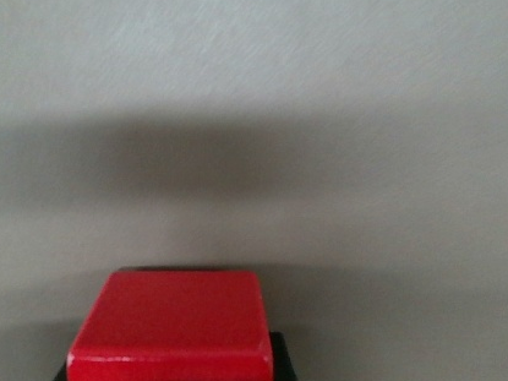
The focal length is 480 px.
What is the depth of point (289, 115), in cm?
15.1
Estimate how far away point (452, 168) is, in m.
0.155
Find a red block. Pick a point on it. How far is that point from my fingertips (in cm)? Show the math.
Where the fingertips would meet: pixel (180, 357), depth ≈ 16.4 cm
Red block: pixel (170, 357), depth ≈ 11.2 cm
Ahead = object depth − fingertip depth = 11.2 − 16.4 = -5.2 cm
Right of the fingertips ≈ 0.1 cm
Down from the fingertips ≈ -2.0 cm
Distance = √(ahead² + right² + down²) = √((-5.2)² + 0.1² + (-2.0)²) = 5.6 cm
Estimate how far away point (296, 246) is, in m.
0.159
